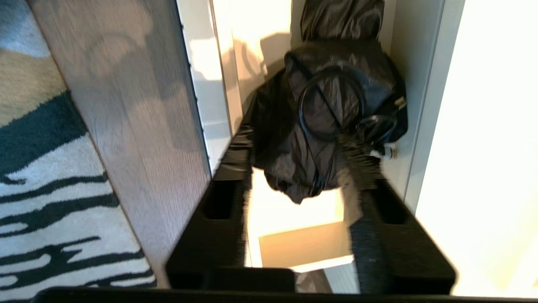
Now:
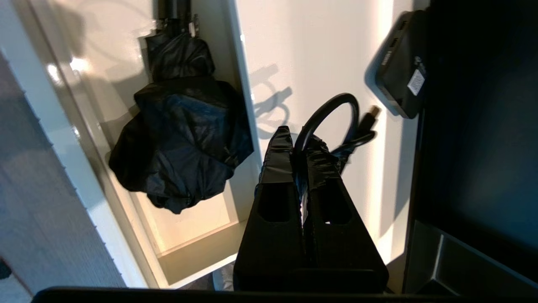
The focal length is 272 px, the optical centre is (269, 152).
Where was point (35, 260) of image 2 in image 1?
[137, 198]
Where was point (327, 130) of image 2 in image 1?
[524, 140]
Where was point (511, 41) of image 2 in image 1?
out of view
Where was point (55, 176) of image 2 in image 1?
[165, 125]
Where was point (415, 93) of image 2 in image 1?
out of view
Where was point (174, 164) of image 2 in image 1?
[310, 146]
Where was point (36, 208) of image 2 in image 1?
[145, 153]
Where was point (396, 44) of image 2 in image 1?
out of view
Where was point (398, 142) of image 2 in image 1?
out of view
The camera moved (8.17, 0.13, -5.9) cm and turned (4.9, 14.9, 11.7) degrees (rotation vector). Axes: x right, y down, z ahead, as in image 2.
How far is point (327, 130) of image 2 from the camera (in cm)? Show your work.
Same point in image 1: (524, 140)
Lens distortion: small
Corrected for the turn = (524, 140) rotated by (-4.9, -14.9, -11.7) degrees = (411, 127)
Parallax in x = 411 - 327 = 84 px
Pixels from centre = 411 - 269 = 142 px
Depth = (focal length * move right - pixels from centre * move ahead) / parallax = (272 * 8.17 - 142 * (-5.9)) / 84 = (2222.24 - (-837.8)) / 84 = 3060.04 / 84 = 36.4 cm
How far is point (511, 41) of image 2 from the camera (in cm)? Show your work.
Same point in image 1: out of view, so can't triangulate
Depth by eye ≈ 39.1 cm
